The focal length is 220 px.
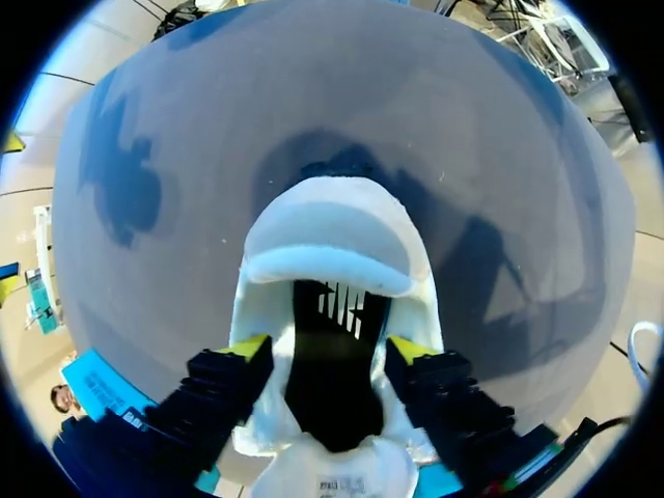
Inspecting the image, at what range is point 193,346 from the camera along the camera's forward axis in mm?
195

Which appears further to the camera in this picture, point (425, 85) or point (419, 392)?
point (425, 85)

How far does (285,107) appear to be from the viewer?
147mm

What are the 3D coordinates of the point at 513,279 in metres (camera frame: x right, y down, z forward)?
(0.176, 0.024, 0.156)

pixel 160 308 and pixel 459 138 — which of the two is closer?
pixel 459 138

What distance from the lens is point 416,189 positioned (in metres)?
0.151

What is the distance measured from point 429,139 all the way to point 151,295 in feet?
1.048

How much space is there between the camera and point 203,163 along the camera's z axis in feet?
0.523

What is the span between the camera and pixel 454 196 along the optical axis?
0.149 meters

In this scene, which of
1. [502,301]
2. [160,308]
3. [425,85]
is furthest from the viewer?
[160,308]

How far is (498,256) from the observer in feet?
0.504

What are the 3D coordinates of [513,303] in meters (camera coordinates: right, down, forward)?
(0.184, 0.049, 0.159)

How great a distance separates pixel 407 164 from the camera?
148 millimetres

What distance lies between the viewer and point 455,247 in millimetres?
156

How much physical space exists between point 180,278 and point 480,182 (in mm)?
290

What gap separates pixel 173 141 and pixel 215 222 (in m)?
0.105

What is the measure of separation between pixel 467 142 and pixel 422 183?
0.060 m
